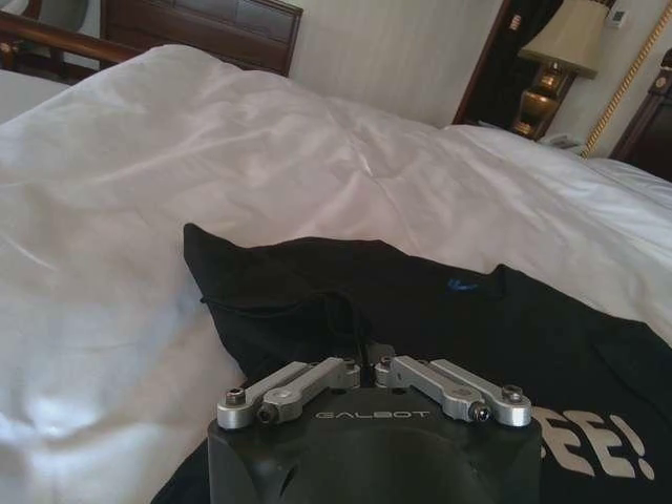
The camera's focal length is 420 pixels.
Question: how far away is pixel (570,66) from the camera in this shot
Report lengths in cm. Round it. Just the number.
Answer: 222

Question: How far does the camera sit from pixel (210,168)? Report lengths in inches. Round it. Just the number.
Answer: 20

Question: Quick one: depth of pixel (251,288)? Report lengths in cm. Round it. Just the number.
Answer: 29

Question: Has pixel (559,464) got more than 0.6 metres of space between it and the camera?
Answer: Nope

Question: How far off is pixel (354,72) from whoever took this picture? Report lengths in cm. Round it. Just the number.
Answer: 332

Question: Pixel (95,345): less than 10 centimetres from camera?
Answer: Nope

